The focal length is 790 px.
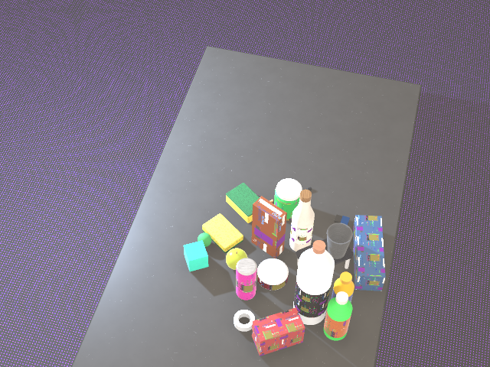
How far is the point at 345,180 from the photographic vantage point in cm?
237.6

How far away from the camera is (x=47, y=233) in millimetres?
3000

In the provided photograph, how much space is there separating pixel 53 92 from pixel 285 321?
74.74 inches

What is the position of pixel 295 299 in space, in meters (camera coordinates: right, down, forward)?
(0.131, 0.298, 2.029)

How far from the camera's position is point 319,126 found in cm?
251.2

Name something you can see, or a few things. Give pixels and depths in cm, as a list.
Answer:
- bottle [313,283]: 191.0 cm
- can [272,274]: 213.0 cm

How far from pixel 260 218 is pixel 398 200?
468 millimetres

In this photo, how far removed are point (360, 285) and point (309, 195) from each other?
29.2 centimetres

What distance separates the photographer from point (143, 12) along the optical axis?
3800 mm

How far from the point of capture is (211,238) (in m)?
2.230

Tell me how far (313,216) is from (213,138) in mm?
511

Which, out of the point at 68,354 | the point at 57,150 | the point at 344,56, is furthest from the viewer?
the point at 344,56

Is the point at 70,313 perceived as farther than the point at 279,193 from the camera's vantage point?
Yes

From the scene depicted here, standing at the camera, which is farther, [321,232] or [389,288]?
[389,288]

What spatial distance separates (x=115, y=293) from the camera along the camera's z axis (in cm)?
212.7

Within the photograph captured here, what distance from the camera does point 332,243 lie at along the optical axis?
206.5 cm

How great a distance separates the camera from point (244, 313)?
207.4 centimetres

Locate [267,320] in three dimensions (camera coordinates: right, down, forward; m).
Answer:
(0.057, 0.346, 1.990)
